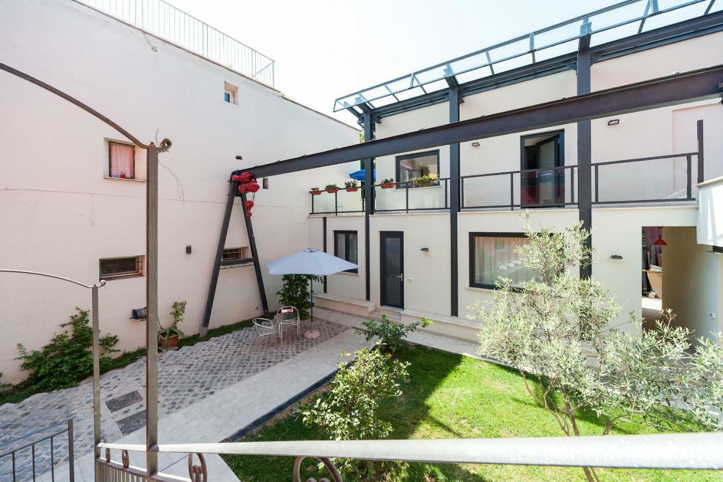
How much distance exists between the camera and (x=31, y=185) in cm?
609

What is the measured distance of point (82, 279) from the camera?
6.68 metres

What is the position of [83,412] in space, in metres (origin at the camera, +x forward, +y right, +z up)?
(5.08, -4.78, -2.96)

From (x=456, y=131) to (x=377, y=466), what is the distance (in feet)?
17.9

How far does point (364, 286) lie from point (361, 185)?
3809 mm

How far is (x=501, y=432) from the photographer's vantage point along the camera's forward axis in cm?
445

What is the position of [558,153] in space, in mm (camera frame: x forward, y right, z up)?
(8500, 5685, 2505)

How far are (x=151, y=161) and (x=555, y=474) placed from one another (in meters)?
5.72

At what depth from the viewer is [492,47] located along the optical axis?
7.70 meters

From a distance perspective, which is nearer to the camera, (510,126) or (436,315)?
(510,126)

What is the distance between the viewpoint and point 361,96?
10.3 m

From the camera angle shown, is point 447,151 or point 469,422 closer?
point 469,422

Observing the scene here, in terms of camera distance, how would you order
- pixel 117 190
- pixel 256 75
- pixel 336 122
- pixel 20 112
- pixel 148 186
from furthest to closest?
1. pixel 336 122
2. pixel 256 75
3. pixel 117 190
4. pixel 20 112
5. pixel 148 186

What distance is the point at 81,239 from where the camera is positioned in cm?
671

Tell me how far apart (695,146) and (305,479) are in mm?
10842

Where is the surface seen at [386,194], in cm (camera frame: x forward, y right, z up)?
(1087, 90, 171)

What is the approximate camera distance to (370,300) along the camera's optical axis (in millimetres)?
10398

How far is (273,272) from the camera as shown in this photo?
778 centimetres

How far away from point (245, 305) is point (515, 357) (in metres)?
8.63

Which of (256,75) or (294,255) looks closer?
(294,255)

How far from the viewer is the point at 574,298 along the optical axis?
363cm

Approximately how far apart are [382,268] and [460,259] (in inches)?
107

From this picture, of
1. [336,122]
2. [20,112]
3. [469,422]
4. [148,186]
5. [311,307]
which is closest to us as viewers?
[148,186]
